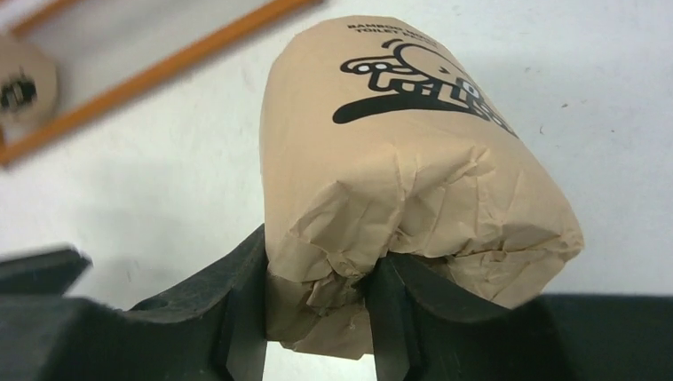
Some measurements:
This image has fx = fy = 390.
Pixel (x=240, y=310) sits 0.082 metres from the camera.
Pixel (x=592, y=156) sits 0.328 metres from the camera.
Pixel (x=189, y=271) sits 0.416 metres from the camera.
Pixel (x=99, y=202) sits 0.461 metres from the camera.
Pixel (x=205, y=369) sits 0.062 metres from the camera.
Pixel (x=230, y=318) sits 0.074 metres from the camera.
